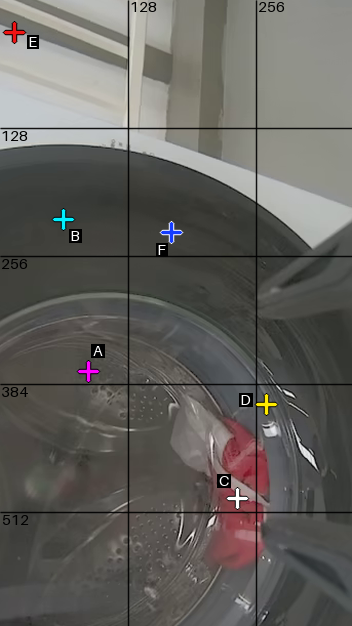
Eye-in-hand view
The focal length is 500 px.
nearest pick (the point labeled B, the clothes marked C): The point labeled B
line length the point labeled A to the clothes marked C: 17.8cm
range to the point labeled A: 40.3cm
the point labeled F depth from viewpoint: 37.3cm
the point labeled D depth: 42.7cm
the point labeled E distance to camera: 146.6cm
